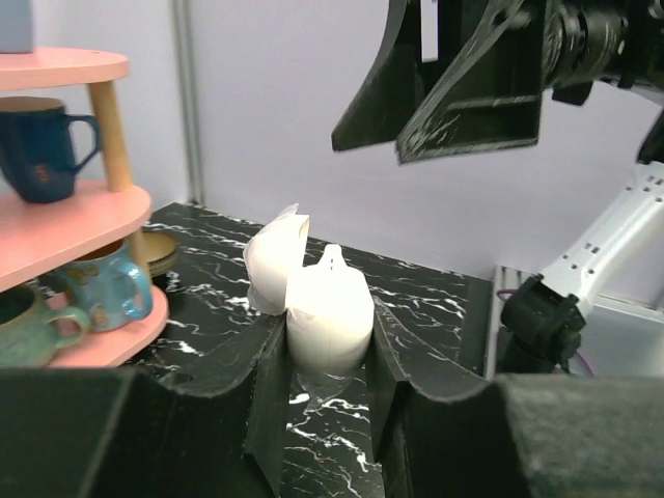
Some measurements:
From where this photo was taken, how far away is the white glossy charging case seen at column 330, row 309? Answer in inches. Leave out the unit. 4.1
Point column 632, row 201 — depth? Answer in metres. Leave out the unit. 0.459
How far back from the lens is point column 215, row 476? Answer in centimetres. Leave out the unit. 6.6
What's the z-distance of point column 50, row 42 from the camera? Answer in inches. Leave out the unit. 24.4
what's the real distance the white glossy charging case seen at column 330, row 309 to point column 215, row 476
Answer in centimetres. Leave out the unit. 4.8
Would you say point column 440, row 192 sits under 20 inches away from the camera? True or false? False.
